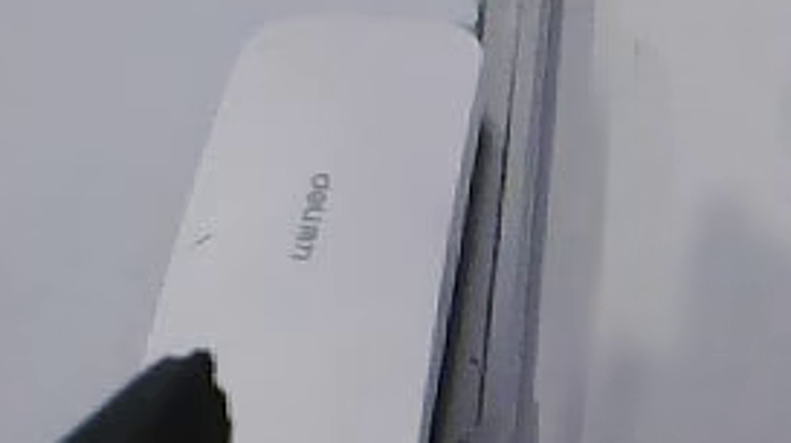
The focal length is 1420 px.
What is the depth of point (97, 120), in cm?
38.2
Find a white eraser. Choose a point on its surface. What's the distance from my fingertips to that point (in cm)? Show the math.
Where the fingertips would meet: pixel (581, 438), depth ≈ 12.1 cm
White eraser: pixel (314, 253), depth ≈ 31.7 cm
Ahead = object depth - fingertip depth = 31.7 - 12.1 = 19.6 cm
Right of the fingertips ≈ -6.1 cm
Down from the fingertips ≈ 0.0 cm
Total distance = sqrt(ahead^2 + right^2 + down^2) = sqrt(19.6^2 + (-6.1)^2 + 0.0^2) = 20.5 cm
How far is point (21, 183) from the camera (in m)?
0.370
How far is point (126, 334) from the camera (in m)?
0.343
